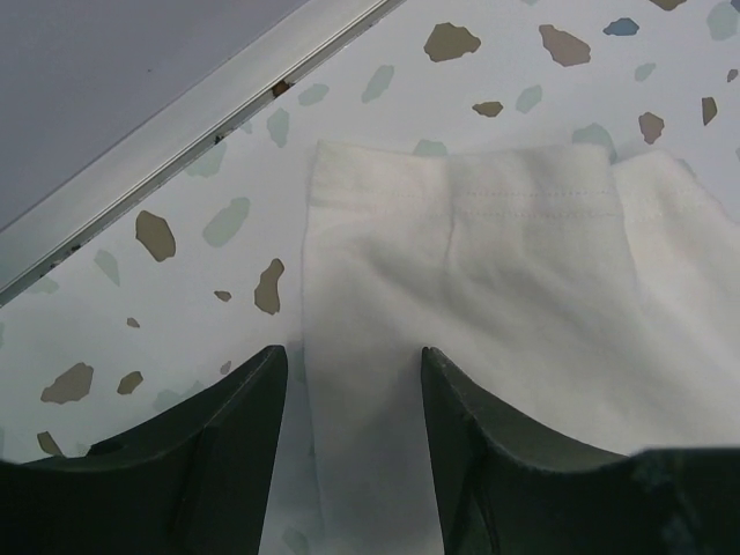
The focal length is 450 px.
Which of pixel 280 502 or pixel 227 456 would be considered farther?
pixel 280 502

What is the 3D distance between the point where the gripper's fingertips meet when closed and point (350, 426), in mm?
25

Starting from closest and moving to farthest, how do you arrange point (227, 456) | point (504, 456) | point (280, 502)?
point (504, 456) → point (227, 456) → point (280, 502)

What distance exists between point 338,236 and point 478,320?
5.6 centimetres

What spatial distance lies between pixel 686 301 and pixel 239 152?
16.4 cm

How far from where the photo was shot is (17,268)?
175mm

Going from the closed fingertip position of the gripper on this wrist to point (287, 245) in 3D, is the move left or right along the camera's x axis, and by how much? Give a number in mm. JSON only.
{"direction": "left", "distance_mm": 24}

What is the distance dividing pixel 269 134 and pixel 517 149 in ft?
0.292

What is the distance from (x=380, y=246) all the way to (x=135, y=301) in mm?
90

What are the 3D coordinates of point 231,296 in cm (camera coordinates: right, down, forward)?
(-5.2, 0.5, 15.9)

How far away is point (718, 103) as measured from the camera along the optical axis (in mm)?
155

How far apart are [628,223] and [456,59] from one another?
0.276 ft

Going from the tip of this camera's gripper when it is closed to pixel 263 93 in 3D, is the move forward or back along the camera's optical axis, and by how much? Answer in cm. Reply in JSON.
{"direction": "forward", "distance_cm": 2.5}

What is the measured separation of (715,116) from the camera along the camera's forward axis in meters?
0.155

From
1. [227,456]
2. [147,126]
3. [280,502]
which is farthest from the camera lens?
[147,126]

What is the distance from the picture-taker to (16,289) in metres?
0.173

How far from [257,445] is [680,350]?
0.449 feet

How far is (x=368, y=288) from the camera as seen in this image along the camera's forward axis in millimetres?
157

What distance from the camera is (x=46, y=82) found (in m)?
0.138

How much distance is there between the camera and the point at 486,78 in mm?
161

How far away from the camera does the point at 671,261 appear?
151 mm

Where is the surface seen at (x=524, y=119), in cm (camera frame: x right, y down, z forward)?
(5.2, -5.7, 15.9)

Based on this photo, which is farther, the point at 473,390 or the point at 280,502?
the point at 280,502

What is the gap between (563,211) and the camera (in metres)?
0.155

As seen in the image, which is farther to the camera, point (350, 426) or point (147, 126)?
point (147, 126)

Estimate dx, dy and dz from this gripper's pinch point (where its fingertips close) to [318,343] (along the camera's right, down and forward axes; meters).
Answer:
(-0.012, -0.003, 0.008)

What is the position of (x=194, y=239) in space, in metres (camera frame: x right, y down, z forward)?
(-0.066, -0.015, 0.162)
